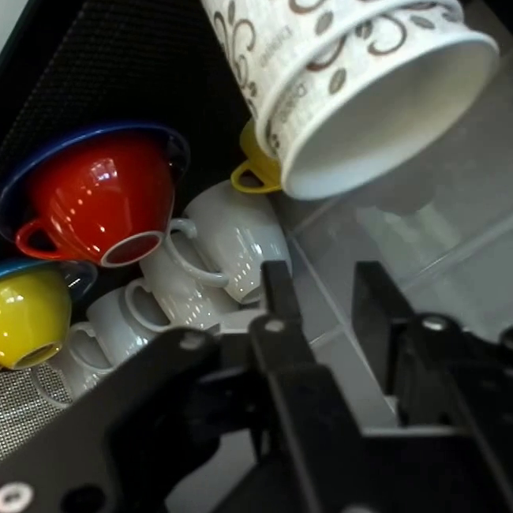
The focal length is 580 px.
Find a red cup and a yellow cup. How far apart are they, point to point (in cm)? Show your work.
Red cup: pixel (100, 188), depth ≈ 34.7 cm
Yellow cup: pixel (13, 316), depth ≈ 45.0 cm
Difference across the image ≈ 12.9 cm
Depth difference = 45.0 − 34.7 = 10.3 cm
Straight-line distance = √(difference across the image² + depth difference²) = √(12.9² + 10.3²) = 16.5 cm
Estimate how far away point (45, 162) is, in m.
0.342
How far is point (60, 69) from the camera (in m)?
0.297
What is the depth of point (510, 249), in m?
0.459
